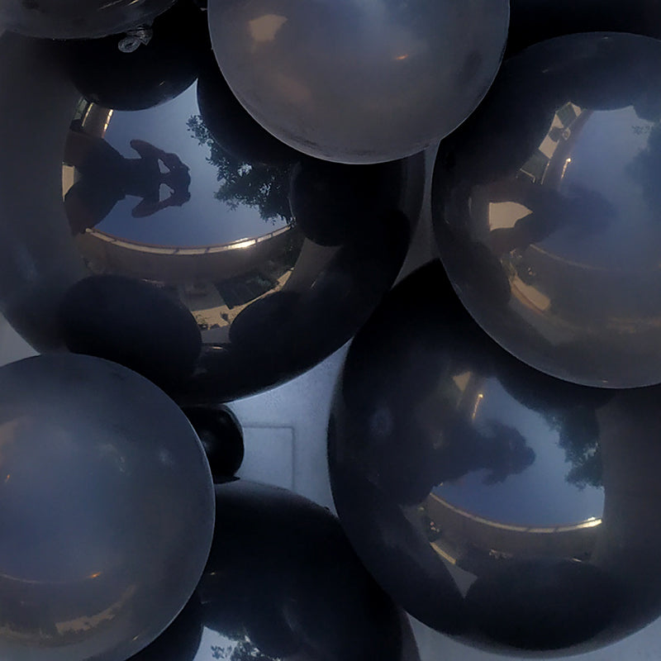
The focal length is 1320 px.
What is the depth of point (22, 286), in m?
0.838
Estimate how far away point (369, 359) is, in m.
0.864
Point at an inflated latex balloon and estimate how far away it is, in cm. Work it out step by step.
Position in the image: (218, 439)
Endpoints: (205, 406), (233, 474)
Apparent span = √((233 - 205)² + (474 - 406)²) = 74 px
True span ≈ 6.0 cm
Depth = focal length × true span / apparent span = 1320 × 6.0 / 74 = 107.0 cm
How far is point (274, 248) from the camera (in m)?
0.804
